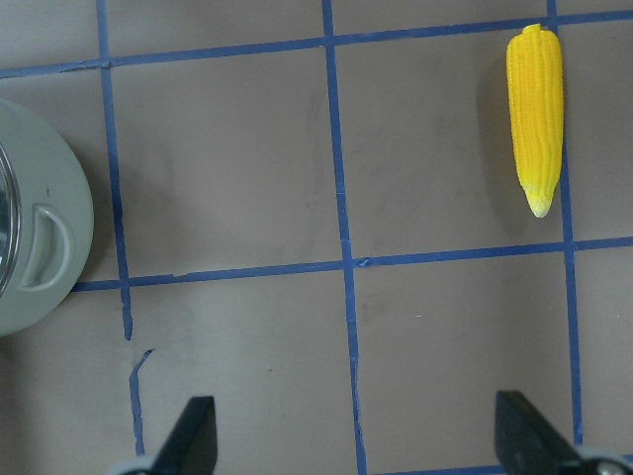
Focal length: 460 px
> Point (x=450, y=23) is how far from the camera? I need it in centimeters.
~48.1 cm
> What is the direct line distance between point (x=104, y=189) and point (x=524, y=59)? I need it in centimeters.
~45.1 cm
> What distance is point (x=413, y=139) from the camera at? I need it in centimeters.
~48.8 cm
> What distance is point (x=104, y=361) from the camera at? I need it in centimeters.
~50.8 cm
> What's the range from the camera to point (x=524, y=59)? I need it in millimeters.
~444 mm
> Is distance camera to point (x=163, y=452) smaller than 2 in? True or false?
False
